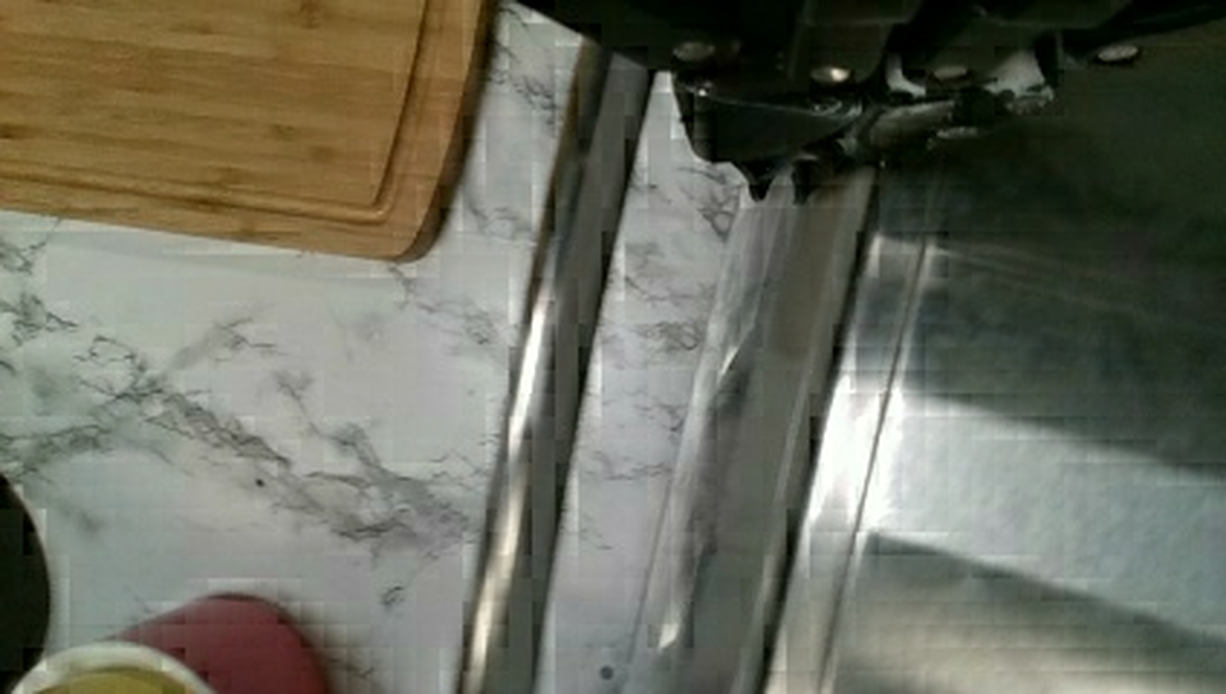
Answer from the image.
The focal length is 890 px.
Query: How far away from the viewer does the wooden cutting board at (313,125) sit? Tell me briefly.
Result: Estimated at 15.7 inches.
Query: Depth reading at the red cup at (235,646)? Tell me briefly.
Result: Approximately 15.2 inches.
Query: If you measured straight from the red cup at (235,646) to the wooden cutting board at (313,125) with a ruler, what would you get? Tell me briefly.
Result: 9.0 inches or so.
